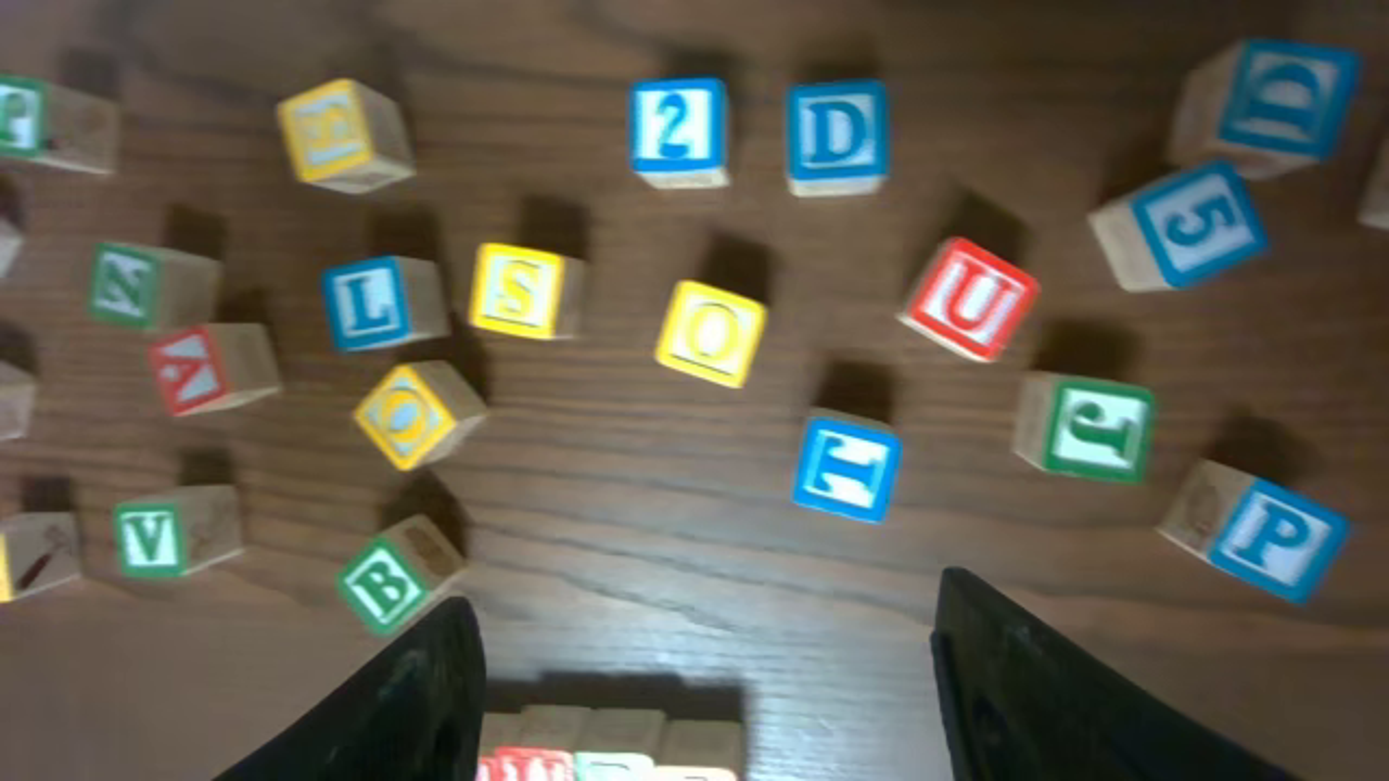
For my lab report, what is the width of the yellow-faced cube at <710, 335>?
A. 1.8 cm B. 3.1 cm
B
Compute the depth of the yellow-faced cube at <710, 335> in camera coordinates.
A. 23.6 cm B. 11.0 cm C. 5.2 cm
A
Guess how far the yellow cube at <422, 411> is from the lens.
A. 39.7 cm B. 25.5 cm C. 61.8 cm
B
